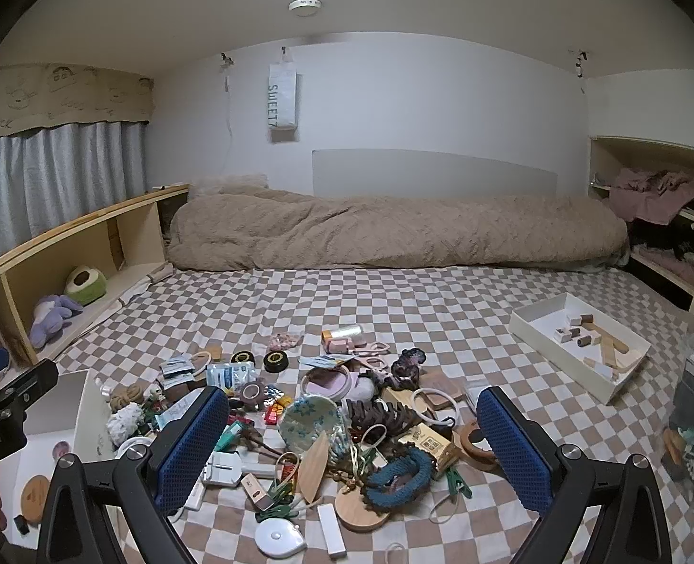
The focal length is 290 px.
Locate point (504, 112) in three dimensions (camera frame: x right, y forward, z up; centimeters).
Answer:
(69.7, 102.6, 78.5)

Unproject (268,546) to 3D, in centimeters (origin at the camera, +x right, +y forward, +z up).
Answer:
(-9.0, 21.3, -28.4)

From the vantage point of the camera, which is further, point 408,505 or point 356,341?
point 356,341

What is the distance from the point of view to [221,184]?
3.588ft

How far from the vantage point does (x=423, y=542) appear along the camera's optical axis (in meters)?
0.220

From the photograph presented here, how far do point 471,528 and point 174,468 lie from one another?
33.9 centimetres

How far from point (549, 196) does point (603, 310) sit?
62.4cm

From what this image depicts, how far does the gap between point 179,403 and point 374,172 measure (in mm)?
1097

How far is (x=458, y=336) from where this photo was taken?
2.002 feet

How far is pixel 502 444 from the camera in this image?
8.2 cm

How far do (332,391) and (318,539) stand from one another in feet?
0.818

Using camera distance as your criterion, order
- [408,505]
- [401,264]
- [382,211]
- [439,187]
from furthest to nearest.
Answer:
[439,187]
[382,211]
[401,264]
[408,505]

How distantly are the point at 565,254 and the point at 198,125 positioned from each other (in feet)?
5.378

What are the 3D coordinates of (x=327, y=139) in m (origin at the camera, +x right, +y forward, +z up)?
(-0.083, 1.143, 0.607)

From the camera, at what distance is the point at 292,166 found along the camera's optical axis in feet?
3.917

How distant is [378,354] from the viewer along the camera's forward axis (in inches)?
22.30

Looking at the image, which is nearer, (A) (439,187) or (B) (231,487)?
(B) (231,487)

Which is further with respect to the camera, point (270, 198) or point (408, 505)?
point (270, 198)

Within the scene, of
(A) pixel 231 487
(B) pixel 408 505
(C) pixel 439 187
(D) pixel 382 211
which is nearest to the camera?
(B) pixel 408 505

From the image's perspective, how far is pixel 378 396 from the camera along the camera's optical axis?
1.480ft

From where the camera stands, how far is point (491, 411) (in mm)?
94

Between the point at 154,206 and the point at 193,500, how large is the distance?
103.3cm

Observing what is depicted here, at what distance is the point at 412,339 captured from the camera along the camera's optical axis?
0.609 metres
